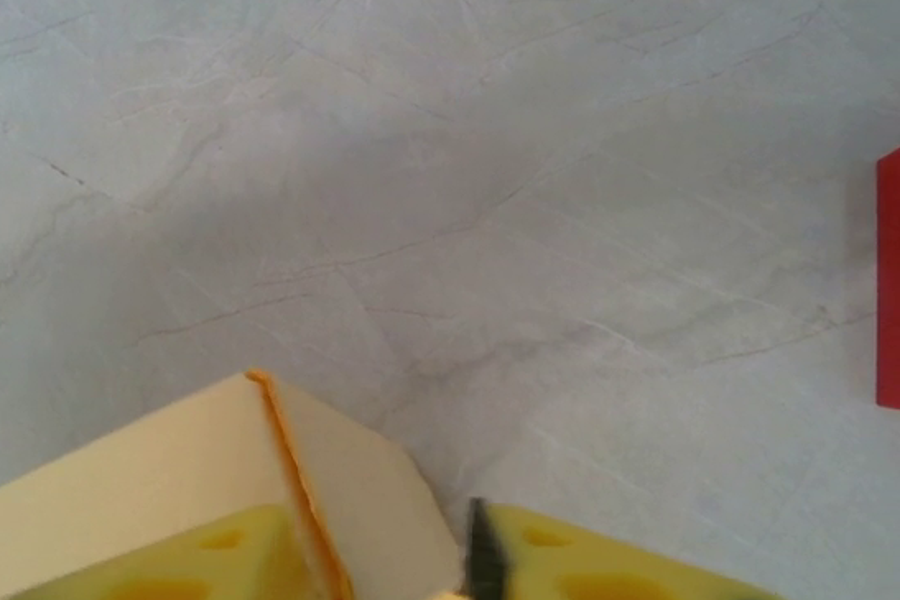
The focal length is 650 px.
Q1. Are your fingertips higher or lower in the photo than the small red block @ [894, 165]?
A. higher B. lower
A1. B.

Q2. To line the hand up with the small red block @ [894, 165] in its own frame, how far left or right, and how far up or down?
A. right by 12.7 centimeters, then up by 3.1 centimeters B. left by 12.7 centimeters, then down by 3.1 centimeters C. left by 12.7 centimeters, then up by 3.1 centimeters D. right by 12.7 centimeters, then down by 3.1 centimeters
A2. A.

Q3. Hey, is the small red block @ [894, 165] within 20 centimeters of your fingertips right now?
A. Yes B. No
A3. A.

